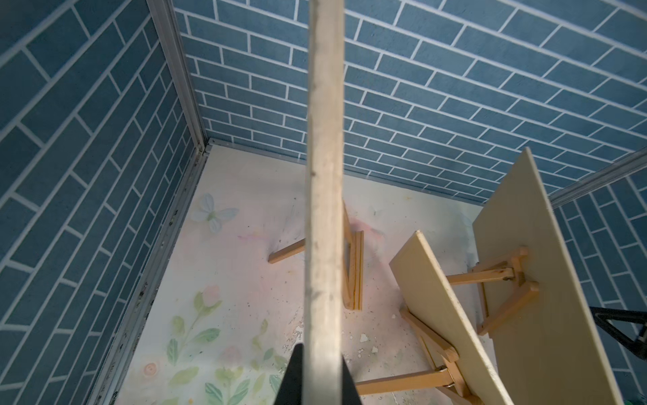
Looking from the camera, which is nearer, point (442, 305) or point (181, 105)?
point (442, 305)

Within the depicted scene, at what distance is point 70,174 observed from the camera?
326 millimetres

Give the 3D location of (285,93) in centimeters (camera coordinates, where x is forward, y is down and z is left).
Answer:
(57.0, -29.0, 7.8)

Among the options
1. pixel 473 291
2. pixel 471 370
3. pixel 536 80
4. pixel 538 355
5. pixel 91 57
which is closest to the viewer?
pixel 471 370

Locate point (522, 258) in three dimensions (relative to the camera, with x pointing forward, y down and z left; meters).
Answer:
(0.455, 0.077, -0.416)

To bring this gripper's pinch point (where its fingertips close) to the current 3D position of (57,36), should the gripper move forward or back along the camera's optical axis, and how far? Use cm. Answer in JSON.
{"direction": "forward", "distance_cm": 18.5}

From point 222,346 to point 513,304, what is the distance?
2.001 feet

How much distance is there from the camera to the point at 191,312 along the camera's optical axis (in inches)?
19.64

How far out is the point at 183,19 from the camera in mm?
459

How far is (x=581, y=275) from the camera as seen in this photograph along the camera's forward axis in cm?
68.4

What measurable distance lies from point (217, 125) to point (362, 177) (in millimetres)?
482

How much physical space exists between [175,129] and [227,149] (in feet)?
0.503

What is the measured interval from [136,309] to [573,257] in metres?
1.217

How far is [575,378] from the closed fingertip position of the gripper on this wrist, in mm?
448

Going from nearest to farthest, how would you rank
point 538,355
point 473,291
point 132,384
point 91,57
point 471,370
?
point 471,370 < point 91,57 < point 538,355 < point 132,384 < point 473,291

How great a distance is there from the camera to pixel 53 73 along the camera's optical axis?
28.4cm

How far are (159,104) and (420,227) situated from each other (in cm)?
77.3

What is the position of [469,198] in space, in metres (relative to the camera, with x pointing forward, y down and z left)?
(0.857, -0.063, -0.581)

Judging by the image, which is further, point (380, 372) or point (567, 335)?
point (380, 372)

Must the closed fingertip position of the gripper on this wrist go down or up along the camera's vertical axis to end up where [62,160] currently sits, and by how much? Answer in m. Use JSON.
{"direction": "up", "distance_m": 0.125}

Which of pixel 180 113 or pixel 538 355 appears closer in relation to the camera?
pixel 538 355

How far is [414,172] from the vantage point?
2.512 ft

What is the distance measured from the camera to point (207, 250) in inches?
22.12

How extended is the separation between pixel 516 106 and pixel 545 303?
42.8 centimetres

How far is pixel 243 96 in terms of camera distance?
0.590 meters

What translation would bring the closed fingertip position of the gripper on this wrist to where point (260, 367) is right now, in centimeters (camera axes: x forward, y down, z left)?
(38.4, 24.7, 11.8)

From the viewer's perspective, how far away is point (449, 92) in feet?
1.729
